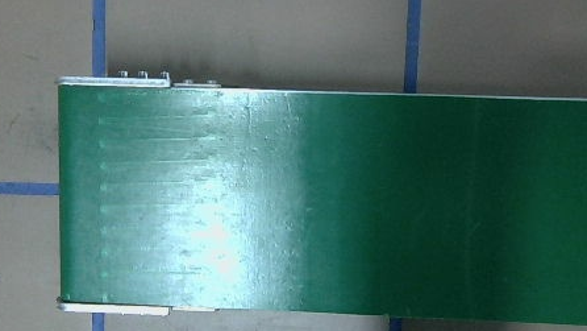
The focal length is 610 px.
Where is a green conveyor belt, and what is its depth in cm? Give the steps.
Pixel: (400, 206)
Edge pixels: (395, 315), (402, 95)
Span in pixels = sqrt((402 - 395)^2 + (315 - 95)^2) = 220 px
Physical span ≈ 14.8 cm
Depth = focal length * physical span / span in pixels = 610 * 14.8 / 220 = 41.0 cm
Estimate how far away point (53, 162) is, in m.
0.486
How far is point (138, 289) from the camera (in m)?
0.420
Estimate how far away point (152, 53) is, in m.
0.474
